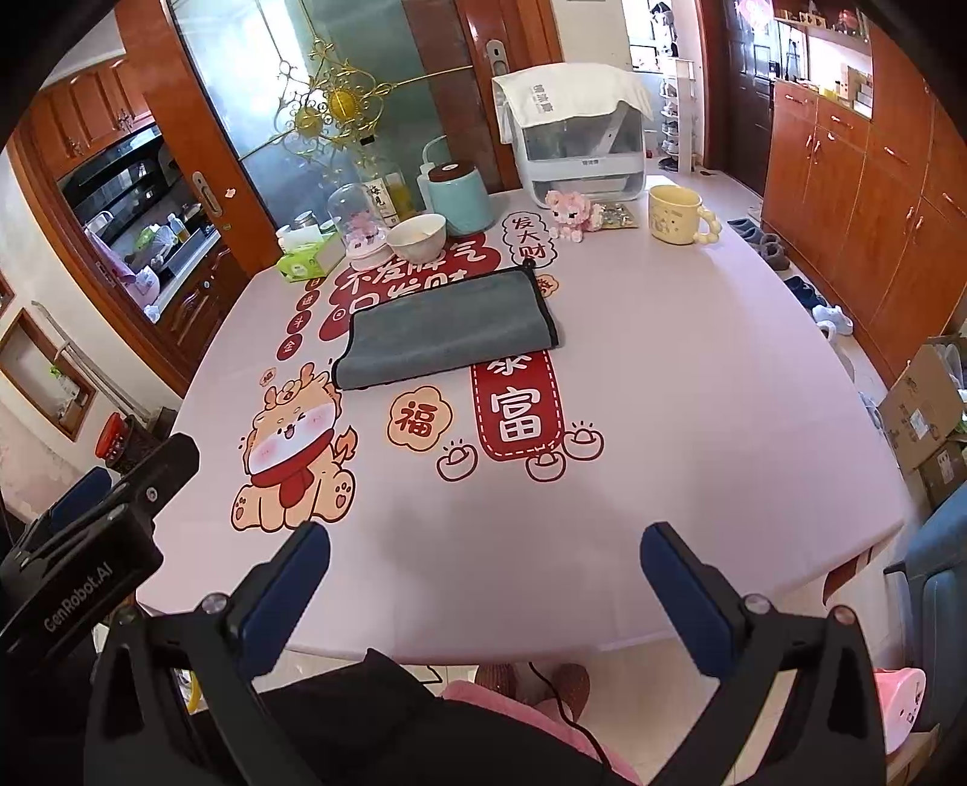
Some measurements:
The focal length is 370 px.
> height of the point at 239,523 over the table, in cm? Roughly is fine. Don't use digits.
zero centimetres
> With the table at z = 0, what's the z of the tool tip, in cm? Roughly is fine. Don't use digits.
twenty-one centimetres
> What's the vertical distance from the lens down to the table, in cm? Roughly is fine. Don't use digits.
thirty-four centimetres
